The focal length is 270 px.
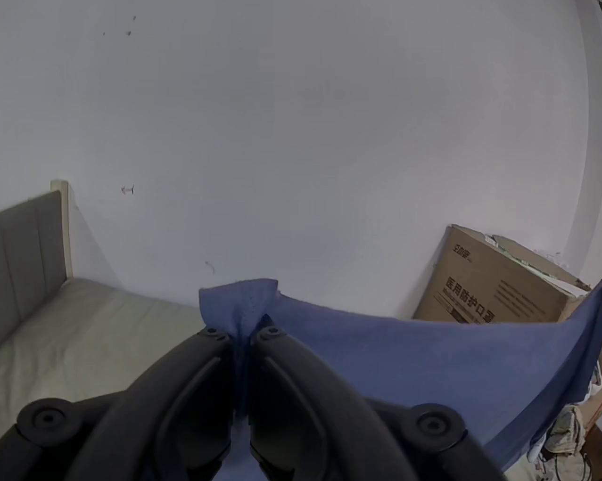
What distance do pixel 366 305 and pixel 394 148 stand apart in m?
0.64

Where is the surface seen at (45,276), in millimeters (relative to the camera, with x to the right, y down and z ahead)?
(-857, 168, 628)

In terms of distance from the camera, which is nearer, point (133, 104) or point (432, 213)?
point (133, 104)

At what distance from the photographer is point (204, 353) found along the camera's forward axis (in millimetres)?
80

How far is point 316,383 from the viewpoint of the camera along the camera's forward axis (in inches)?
2.75

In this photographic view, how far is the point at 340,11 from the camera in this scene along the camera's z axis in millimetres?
675

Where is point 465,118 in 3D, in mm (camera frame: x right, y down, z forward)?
(697, -453, 896)

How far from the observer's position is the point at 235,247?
3.010 ft

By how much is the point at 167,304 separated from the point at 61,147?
721mm

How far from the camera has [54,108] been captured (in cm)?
58.6

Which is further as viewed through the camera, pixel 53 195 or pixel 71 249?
pixel 71 249

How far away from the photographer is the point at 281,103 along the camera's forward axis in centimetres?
76.4

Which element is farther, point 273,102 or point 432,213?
point 432,213

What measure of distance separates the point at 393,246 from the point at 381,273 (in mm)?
120

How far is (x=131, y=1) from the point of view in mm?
511

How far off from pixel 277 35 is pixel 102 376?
113.1 centimetres

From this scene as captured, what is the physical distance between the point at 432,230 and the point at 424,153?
1.038 ft

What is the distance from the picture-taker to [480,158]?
0.97m

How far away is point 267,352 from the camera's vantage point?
0.279 ft

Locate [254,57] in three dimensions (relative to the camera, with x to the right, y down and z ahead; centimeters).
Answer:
(-12.4, -56.6, 69.1)

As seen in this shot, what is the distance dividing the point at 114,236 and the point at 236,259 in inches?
18.46
